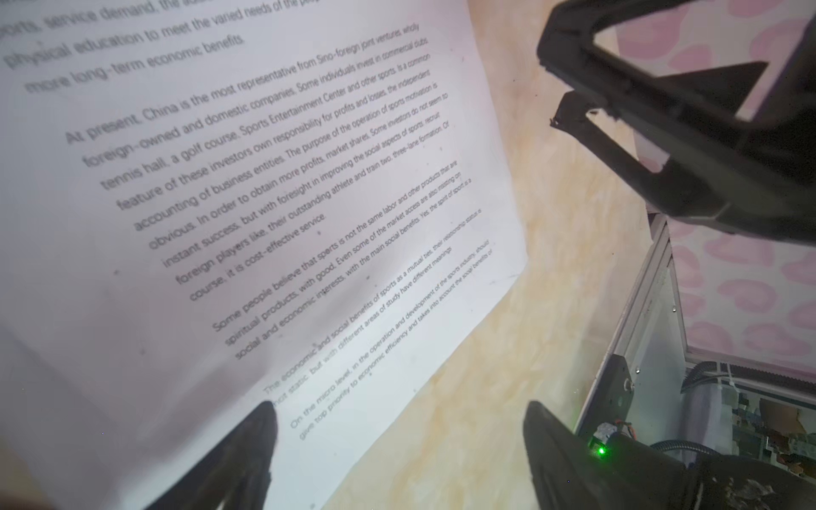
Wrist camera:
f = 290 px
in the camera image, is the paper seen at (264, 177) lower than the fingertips No
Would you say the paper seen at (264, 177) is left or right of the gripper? Left
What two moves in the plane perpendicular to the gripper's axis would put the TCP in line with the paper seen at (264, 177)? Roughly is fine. 5 centimeters to the left, 6 centimeters up
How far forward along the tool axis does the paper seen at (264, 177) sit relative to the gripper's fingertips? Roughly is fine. 4 centimeters
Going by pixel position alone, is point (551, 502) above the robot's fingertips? No
